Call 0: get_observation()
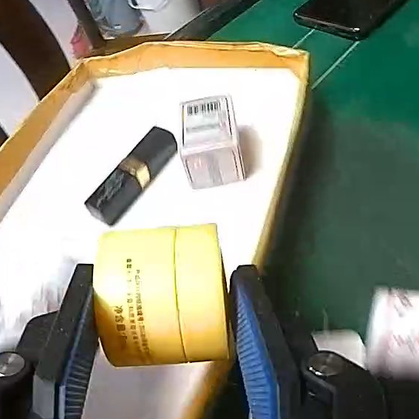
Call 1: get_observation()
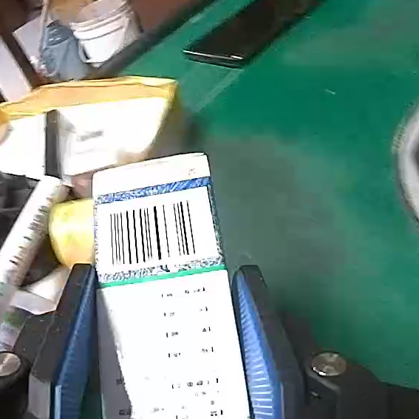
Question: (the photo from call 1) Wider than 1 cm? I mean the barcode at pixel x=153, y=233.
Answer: yes

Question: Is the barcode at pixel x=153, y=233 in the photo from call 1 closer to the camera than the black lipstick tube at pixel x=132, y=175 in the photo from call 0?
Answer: yes

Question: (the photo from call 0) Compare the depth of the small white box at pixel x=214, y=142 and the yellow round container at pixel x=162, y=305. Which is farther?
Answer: small white box

